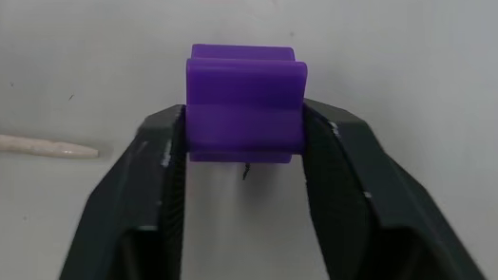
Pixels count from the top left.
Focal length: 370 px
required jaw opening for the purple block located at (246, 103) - 0.028 m
